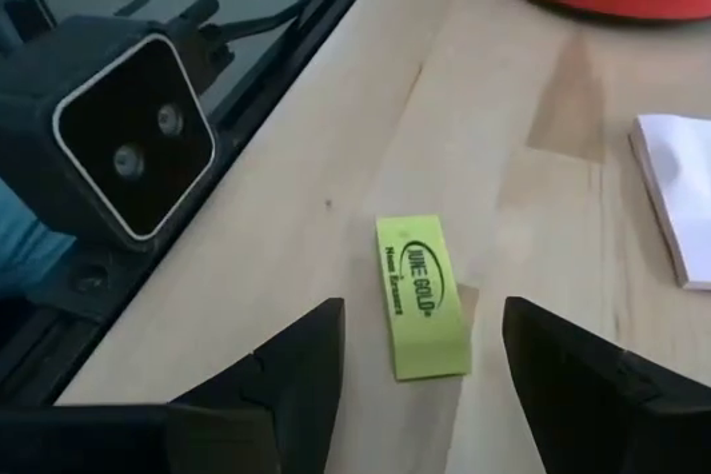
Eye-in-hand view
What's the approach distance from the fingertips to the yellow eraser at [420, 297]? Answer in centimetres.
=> 1.2
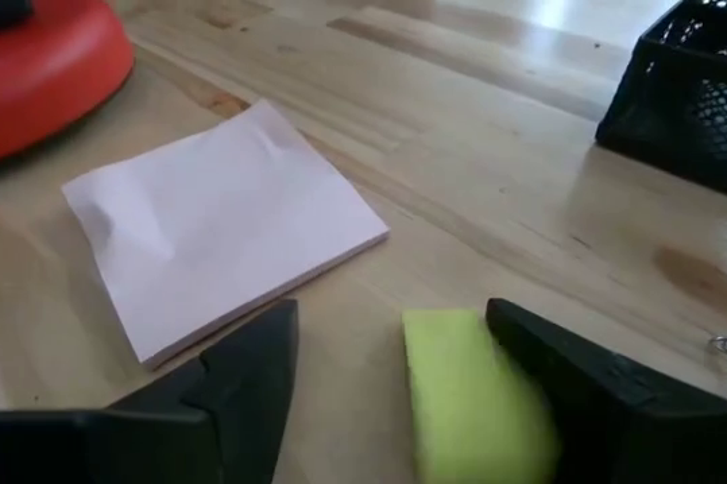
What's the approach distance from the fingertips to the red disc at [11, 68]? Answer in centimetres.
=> 6.3
